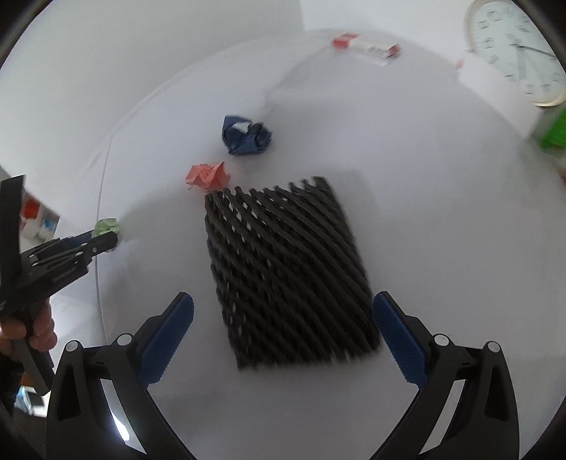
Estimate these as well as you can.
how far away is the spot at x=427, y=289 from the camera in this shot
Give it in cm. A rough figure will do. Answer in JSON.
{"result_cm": 14}

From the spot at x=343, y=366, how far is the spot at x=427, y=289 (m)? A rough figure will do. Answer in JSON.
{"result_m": 0.09}

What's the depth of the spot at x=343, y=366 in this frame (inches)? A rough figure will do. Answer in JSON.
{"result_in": 5}

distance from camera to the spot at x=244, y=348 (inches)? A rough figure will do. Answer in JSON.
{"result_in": 5}

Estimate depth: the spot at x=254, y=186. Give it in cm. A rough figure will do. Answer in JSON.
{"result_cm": 20}

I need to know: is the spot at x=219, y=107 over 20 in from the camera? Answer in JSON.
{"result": false}

